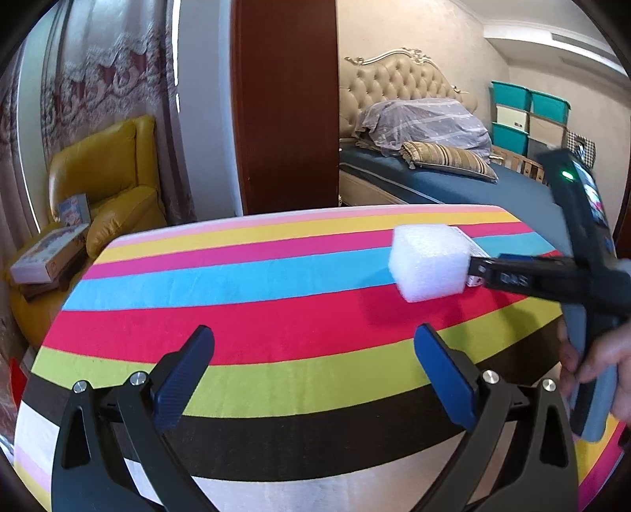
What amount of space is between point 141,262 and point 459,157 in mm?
1416

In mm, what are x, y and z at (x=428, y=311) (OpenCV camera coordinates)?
(102, 48, 201)

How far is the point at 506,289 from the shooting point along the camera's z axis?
134mm

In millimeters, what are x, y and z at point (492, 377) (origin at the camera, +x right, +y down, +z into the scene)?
(63, 42, 62)

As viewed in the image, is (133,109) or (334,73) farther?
(133,109)

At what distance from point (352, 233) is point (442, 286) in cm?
15.1

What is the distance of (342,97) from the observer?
1.519m

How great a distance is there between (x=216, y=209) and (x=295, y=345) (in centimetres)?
136.2

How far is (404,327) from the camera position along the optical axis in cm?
18.8

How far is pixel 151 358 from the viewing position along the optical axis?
158mm

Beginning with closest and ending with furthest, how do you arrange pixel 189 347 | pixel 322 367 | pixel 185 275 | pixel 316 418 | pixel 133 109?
pixel 189 347 → pixel 316 418 → pixel 322 367 → pixel 185 275 → pixel 133 109

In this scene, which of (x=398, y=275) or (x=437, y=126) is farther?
(x=437, y=126)

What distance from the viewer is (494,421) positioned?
44 millimetres

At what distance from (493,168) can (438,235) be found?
77.53 inches

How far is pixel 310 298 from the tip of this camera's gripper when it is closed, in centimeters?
9.1

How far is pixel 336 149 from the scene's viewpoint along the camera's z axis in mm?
615

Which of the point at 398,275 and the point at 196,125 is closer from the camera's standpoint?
the point at 398,275

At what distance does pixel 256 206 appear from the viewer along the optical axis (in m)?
0.615

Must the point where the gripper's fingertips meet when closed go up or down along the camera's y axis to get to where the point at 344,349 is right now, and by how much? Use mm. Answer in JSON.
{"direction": "down", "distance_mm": 34}

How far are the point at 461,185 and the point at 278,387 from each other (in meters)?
1.172

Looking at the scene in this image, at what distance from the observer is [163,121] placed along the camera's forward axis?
110.7 centimetres

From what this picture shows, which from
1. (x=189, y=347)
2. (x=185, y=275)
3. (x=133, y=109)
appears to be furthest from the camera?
(x=133, y=109)

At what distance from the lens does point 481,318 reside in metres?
0.187

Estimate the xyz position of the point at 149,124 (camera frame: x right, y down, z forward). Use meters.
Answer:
(-0.971, -0.786, 1.008)

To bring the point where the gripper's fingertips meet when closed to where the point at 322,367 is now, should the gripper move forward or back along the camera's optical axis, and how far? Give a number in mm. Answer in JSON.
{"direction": "forward", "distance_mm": 32}

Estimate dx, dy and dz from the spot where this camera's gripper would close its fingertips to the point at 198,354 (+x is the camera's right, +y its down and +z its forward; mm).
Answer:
(-51, 7, -39)

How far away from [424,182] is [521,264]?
1.097 m
